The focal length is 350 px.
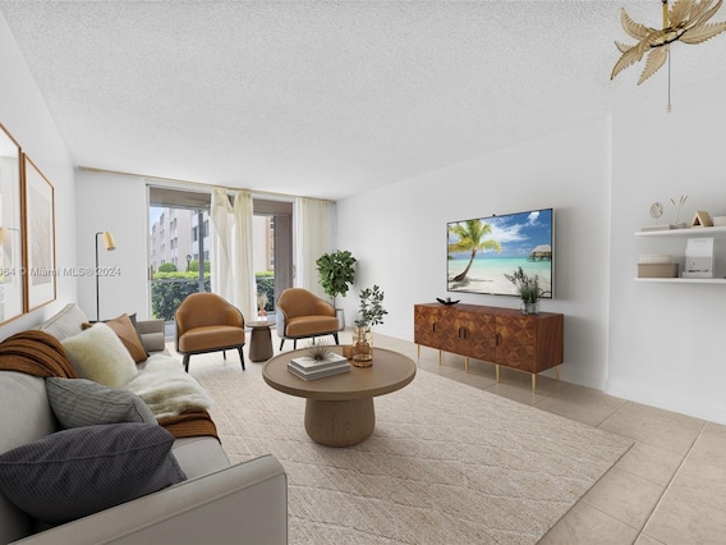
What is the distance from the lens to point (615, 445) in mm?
2257

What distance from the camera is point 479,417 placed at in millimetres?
2675

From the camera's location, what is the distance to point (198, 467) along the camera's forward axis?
130 centimetres

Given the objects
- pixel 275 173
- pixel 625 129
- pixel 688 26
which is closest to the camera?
pixel 688 26

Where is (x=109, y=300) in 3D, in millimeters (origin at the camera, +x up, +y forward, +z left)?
(-383, 4899, 3541)

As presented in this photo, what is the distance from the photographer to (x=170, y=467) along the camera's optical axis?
1.05m

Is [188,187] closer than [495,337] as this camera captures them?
No

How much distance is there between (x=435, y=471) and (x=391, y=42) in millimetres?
2556

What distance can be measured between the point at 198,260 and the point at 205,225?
591 mm

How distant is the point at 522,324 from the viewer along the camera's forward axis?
10.4ft

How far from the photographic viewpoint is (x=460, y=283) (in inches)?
174

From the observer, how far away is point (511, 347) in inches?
129

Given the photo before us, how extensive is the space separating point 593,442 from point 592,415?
49cm

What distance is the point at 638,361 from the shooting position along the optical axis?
2978 mm

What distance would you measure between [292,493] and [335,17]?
2.57m

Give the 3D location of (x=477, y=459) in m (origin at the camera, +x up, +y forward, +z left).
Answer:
(-1.14, 2.12, -0.70)

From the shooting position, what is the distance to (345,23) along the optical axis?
1.96 meters

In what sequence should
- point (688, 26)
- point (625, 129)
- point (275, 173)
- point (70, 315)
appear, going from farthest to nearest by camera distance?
point (275, 173), point (625, 129), point (70, 315), point (688, 26)

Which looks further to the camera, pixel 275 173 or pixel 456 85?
pixel 275 173

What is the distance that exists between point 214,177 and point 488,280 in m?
4.04

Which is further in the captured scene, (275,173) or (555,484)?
(275,173)

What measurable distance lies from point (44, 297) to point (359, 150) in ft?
10.3

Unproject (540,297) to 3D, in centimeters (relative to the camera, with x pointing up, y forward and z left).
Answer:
(-25, 351, -179)
